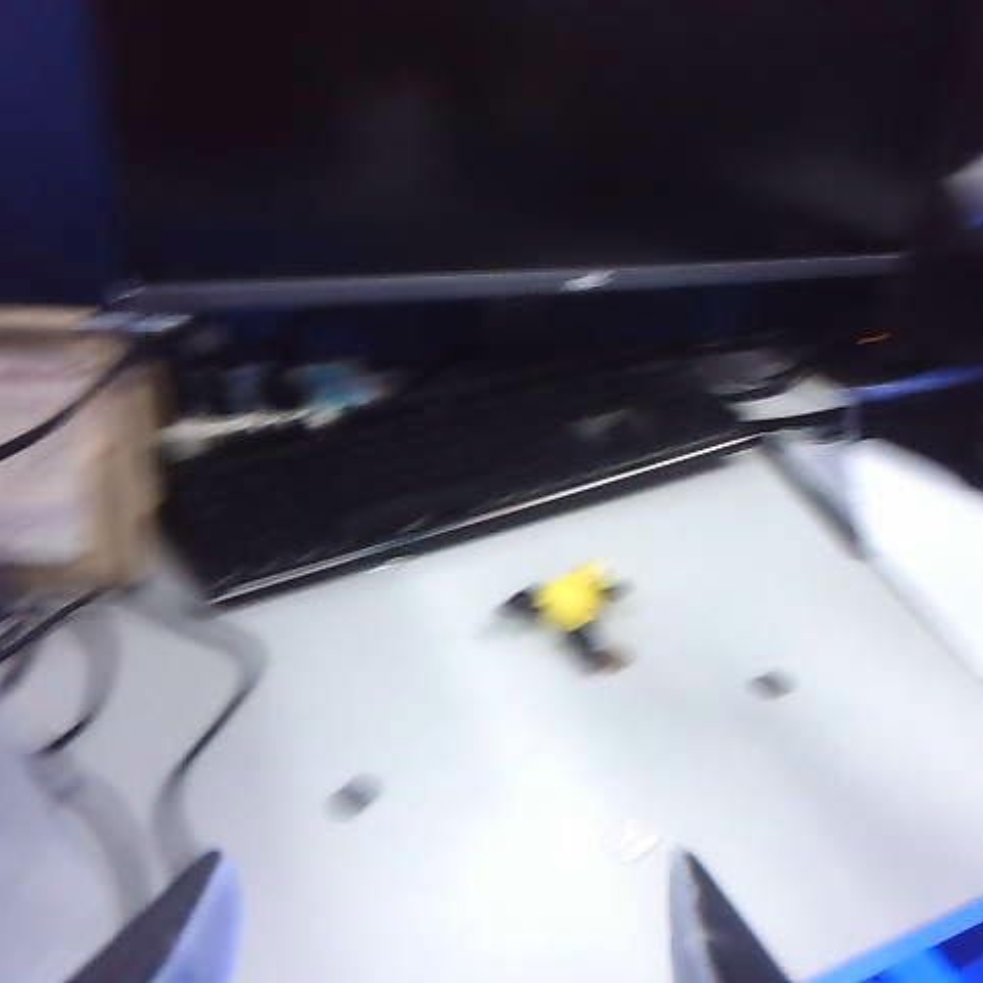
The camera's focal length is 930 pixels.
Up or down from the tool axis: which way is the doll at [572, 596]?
Down.

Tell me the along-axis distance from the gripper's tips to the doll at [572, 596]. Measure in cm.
Approximately 38 cm.

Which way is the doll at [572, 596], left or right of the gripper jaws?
Right.

